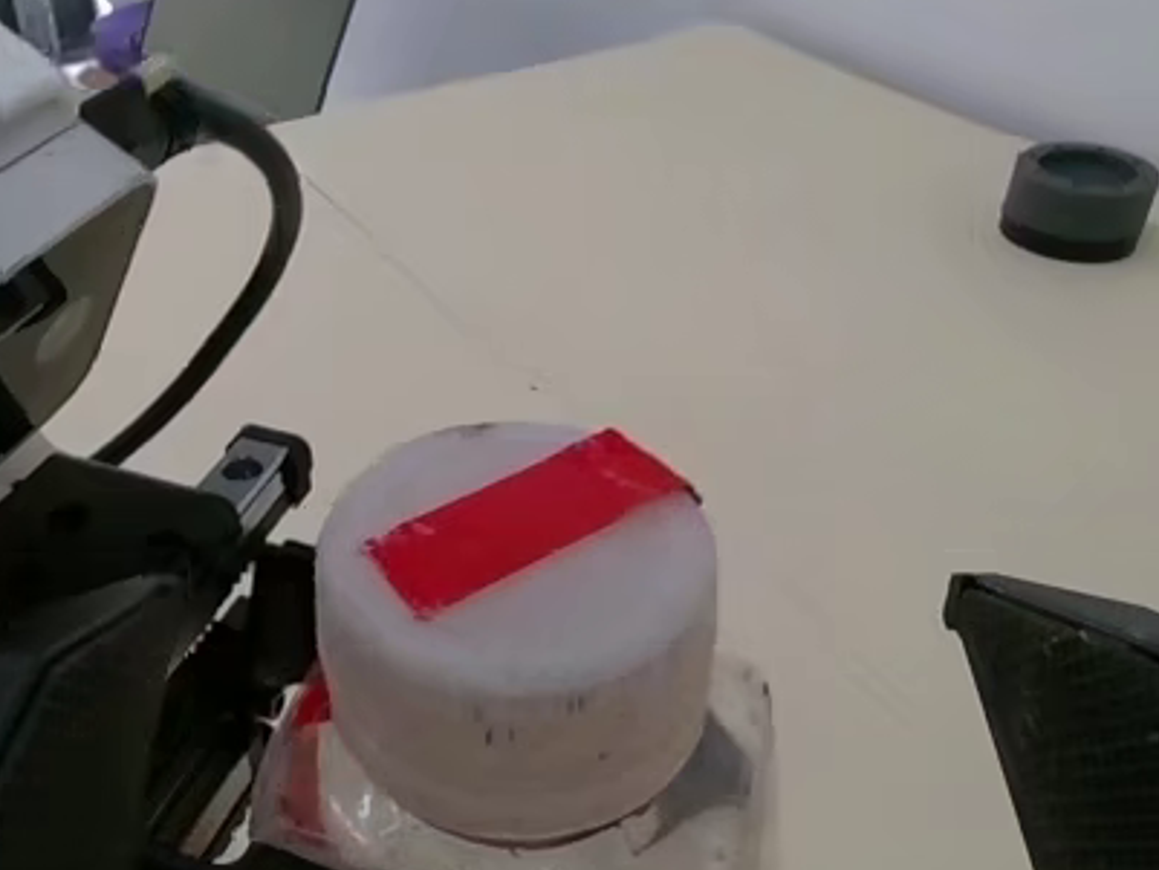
(1) How wide should I open the fingers to get around the black cap?
[A] 9.2 cm [B] 4.1 cm [C] 6.1 cm [D] 13.8 cm
Solution: C
(2) From the camera, how far is the black cap?
[A] 25.1 cm [B] 111.5 cm [C] 52.9 cm
Solution: C
